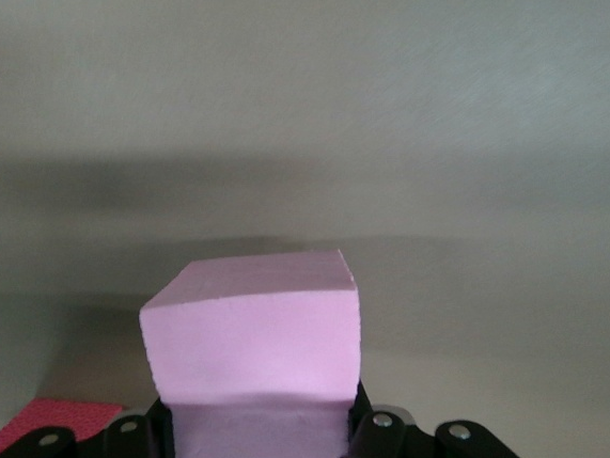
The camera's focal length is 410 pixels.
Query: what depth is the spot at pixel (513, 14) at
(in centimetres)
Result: 20.0 centimetres
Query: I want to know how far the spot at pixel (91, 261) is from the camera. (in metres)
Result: 0.233 metres
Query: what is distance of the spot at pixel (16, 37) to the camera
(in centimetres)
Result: 21.0 centimetres
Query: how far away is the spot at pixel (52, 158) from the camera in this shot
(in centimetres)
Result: 22.2 centimetres
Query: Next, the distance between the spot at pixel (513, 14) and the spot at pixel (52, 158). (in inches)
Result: 9.8 inches
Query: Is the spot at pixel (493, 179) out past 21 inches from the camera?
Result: no
